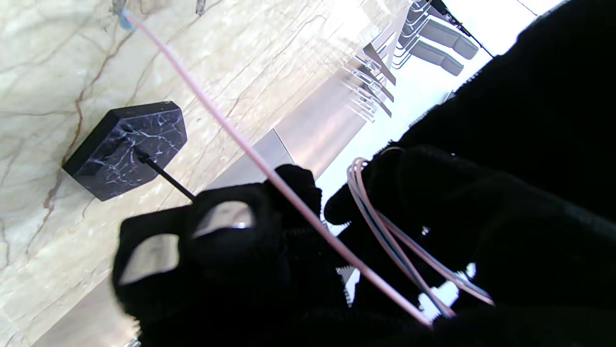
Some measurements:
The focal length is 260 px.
Is the spot at pixel (262,19) further back in the scene than the spot at pixel (359,105)?

No

depth of the spot at pixel (14,206)
Measure in millimeters.

Approx. 164 mm

How far apart, point to point, are the spot at pixel (24,232) and the spot at pixel (603,27), in millimeters?

Approx. 330 mm

